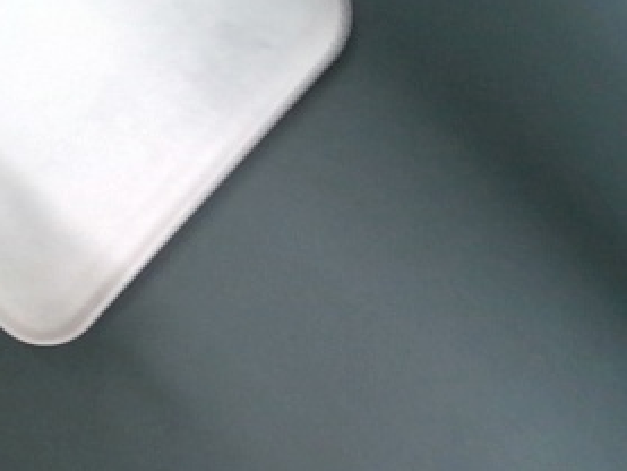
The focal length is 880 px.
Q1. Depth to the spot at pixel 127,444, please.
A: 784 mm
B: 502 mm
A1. B

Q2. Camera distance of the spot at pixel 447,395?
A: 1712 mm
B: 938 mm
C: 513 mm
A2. C

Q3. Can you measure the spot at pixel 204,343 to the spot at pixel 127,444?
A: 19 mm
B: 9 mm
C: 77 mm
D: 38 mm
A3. C

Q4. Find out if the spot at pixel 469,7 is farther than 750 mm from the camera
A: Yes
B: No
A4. B

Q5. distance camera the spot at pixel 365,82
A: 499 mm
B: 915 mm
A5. A

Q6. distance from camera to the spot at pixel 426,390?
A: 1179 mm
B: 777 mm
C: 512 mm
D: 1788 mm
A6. C

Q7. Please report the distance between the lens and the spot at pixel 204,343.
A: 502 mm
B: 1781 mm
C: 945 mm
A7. A

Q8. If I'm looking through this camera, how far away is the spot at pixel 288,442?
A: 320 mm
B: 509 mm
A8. B

